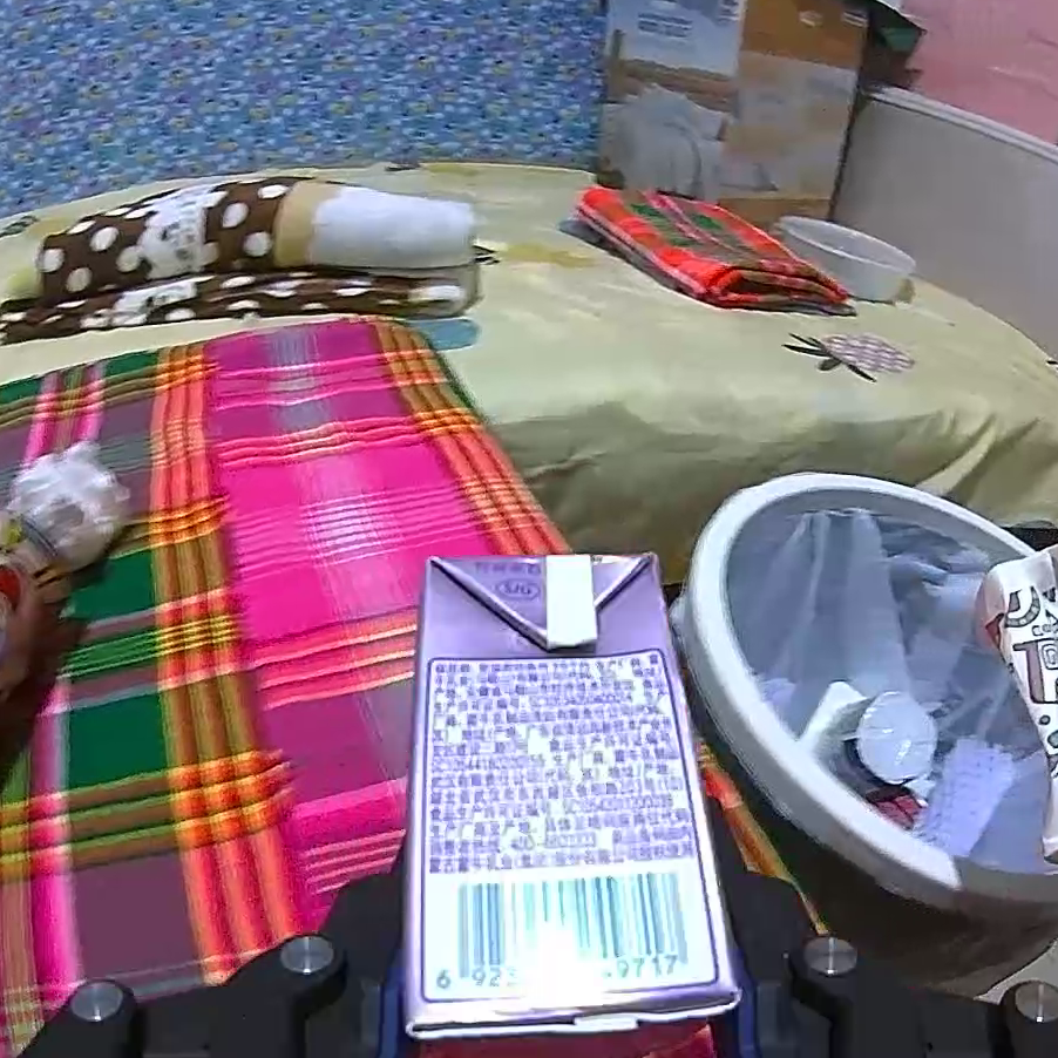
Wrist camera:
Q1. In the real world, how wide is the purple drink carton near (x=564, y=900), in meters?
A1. about 0.03 m

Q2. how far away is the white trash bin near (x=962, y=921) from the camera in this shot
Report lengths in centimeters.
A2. about 20 cm

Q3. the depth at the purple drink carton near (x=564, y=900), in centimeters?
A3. about 8 cm

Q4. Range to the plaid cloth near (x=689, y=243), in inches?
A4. about 32 in

